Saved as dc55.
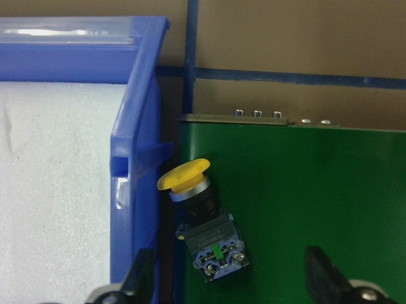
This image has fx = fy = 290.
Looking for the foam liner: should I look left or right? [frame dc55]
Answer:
Left
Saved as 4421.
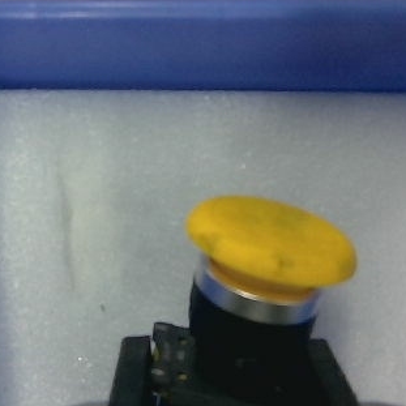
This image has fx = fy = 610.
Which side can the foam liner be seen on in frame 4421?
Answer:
Left
